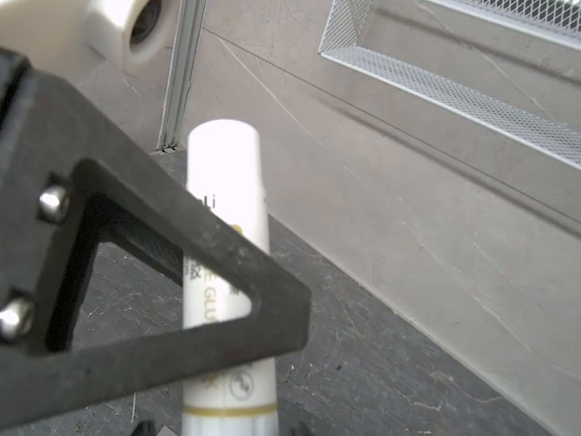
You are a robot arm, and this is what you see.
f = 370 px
the spot at (x=227, y=321) depth estimate: 3.2 inches.
the spot at (x=440, y=196) z distance from camera: 22.5 inches.
depth at the white glue stick at pixel (x=224, y=168): 4.0 inches.
the spot at (x=501, y=402) depth estimate: 21.5 inches.
measured depth of the spot at (x=195, y=421): 3.3 inches.
